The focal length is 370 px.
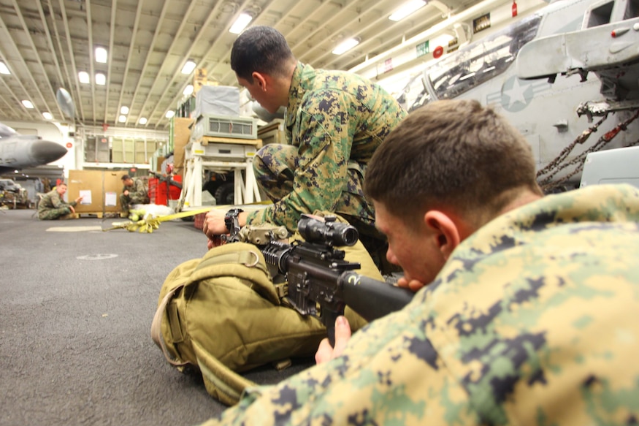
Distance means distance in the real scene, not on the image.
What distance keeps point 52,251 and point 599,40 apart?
14.3 ft

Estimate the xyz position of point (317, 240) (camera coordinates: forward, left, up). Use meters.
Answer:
(1.11, 0.01, -0.08)

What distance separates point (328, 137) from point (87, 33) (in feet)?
32.3

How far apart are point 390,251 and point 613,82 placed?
1980mm

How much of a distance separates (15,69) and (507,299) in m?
14.4

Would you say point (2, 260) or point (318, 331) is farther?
point (2, 260)

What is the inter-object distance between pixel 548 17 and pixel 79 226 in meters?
7.18

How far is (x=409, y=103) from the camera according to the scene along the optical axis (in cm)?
341

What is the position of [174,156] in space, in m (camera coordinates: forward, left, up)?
(6.65, 2.66, 1.04)

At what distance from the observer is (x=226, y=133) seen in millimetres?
5114

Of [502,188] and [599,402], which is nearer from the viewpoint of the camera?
[599,402]

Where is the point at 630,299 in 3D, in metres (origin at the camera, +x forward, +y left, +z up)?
(0.30, -0.25, -0.07)

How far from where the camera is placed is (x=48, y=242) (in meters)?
4.08

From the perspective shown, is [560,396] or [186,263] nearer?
[560,396]

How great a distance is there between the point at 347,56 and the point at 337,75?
27.6 feet

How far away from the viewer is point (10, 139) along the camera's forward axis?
711cm

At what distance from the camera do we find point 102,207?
913cm

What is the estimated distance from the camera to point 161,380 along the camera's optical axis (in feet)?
3.77

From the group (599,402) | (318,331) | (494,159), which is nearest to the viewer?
(599,402)

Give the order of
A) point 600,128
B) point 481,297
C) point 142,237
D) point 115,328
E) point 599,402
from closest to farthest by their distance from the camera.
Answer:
point 599,402 → point 481,297 → point 115,328 → point 600,128 → point 142,237

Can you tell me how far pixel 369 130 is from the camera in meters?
1.77

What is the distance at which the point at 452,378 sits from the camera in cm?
34

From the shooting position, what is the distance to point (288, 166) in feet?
6.58
